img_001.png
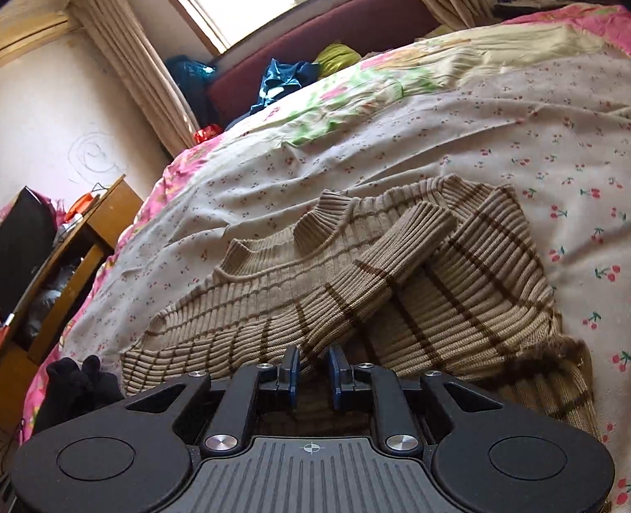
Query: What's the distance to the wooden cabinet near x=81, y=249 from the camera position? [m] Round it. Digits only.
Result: 1.2
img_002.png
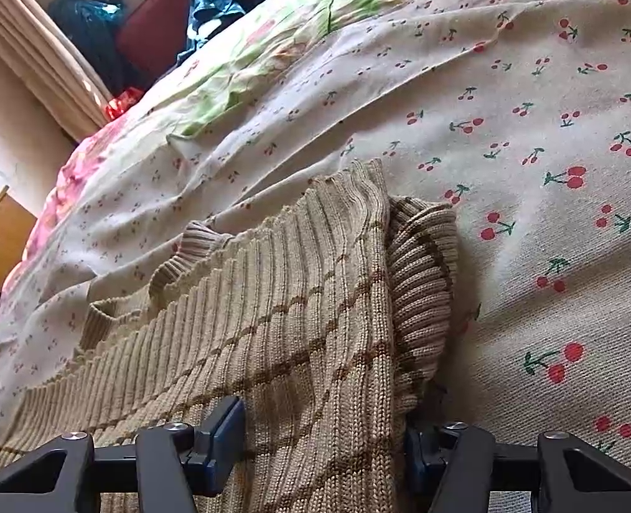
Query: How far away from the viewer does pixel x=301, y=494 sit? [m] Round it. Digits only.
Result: 0.1
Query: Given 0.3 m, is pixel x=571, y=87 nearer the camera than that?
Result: yes
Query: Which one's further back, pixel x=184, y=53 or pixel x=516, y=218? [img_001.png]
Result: pixel x=184, y=53
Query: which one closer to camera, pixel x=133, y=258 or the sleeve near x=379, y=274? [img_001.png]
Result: sleeve near x=379, y=274
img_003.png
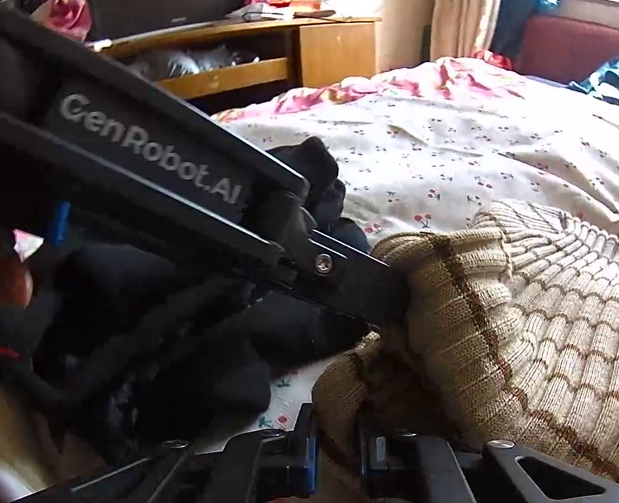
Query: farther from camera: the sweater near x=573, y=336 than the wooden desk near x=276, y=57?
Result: no
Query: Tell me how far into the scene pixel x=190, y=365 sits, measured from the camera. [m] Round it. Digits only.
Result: 0.2
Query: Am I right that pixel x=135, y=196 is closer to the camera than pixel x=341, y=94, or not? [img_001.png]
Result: no
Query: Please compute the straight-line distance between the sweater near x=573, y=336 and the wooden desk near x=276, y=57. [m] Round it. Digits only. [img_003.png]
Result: 1.4
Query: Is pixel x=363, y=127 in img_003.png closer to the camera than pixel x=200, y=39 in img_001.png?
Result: yes
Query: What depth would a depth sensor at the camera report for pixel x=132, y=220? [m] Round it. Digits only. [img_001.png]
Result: 1.4
